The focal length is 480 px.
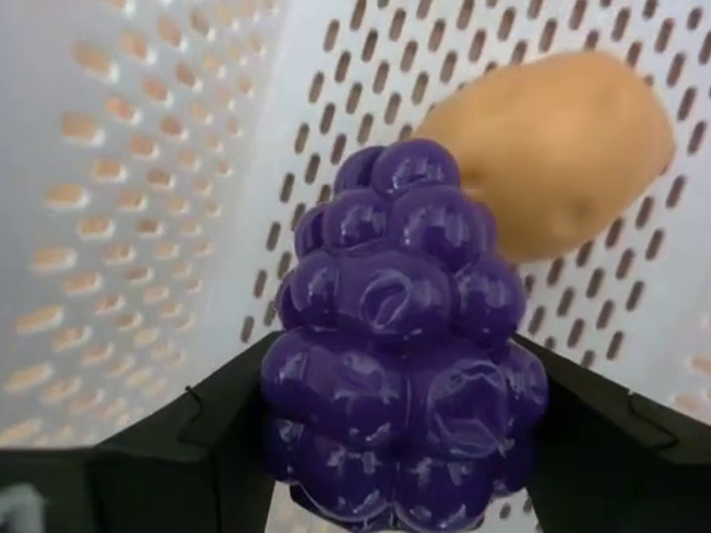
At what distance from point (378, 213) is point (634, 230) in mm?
86

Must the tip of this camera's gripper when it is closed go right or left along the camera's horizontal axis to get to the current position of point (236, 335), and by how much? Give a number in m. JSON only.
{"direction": "left", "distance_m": 0.042}

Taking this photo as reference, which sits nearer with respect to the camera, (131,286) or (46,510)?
(46,510)

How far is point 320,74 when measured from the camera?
0.432 ft

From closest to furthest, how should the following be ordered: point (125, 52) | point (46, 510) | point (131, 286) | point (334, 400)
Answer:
point (46, 510) → point (334, 400) → point (125, 52) → point (131, 286)

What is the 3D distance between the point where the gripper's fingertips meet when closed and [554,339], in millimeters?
50

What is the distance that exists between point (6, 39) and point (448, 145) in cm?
7.6

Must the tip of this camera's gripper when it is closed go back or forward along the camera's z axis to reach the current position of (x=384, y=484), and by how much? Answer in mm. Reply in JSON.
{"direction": "back", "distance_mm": 44}

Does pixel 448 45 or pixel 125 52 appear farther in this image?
pixel 448 45

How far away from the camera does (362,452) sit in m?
0.064

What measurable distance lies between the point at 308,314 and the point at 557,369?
0.148 feet

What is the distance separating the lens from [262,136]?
133 millimetres

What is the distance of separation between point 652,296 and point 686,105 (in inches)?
1.93

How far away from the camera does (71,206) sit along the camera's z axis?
8.7 centimetres

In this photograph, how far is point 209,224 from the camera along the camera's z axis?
131mm

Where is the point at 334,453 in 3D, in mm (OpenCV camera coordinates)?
(-3, 25, 64)

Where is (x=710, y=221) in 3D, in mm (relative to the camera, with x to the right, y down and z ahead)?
(89, -11, 122)

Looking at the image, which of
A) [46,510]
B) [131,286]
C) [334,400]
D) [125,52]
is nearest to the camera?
[46,510]

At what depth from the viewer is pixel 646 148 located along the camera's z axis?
9.6 centimetres

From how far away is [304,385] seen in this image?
6.3cm

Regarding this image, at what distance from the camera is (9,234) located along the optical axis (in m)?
0.077

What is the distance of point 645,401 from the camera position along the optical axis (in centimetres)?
7.1

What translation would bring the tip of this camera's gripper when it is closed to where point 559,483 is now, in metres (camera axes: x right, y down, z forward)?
(0.025, 0.016, -0.032)

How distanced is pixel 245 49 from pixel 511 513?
0.143 m

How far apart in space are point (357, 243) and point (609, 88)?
0.063m

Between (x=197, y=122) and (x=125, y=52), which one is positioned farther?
(x=197, y=122)

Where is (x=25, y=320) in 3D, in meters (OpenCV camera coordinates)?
(-0.061, 0.010, 0.086)
